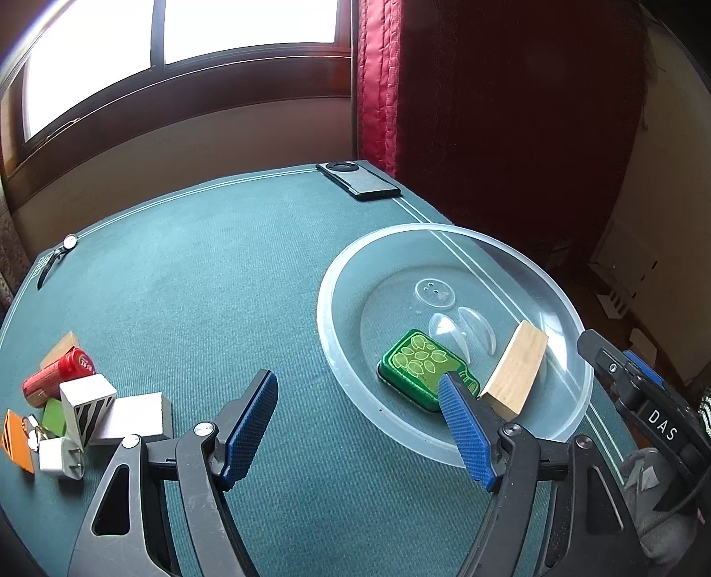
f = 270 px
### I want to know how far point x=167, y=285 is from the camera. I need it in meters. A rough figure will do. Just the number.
0.22

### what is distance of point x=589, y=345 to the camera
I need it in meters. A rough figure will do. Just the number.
0.12

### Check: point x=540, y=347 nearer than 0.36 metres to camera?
Yes

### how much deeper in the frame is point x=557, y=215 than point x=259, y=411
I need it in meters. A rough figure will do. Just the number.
0.65

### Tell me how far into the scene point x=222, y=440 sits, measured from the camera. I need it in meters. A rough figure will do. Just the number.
0.07

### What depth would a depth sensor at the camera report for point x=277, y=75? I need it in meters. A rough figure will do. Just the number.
0.43

